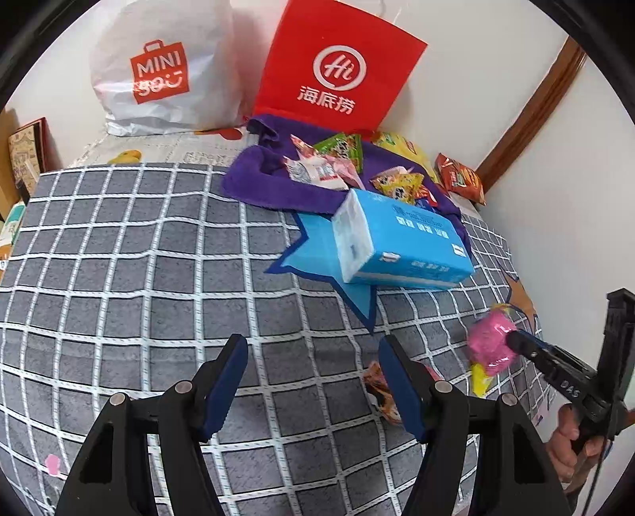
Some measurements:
Point (110, 270) nearer to the lens than point (367, 276)? Yes or no?
yes
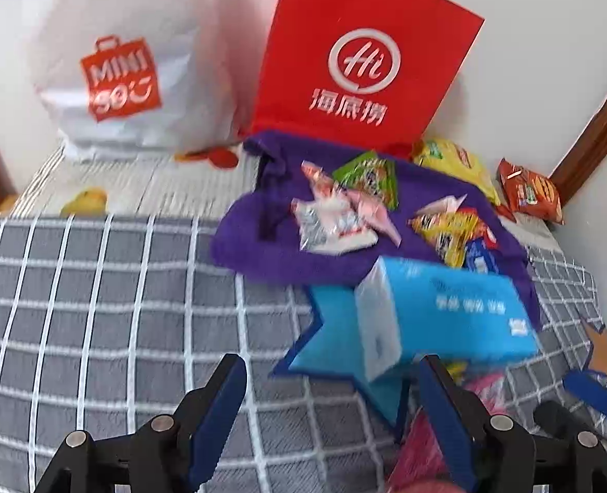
Point (299, 325) nearer to the lens than point (191, 359)? Yes or no?
no
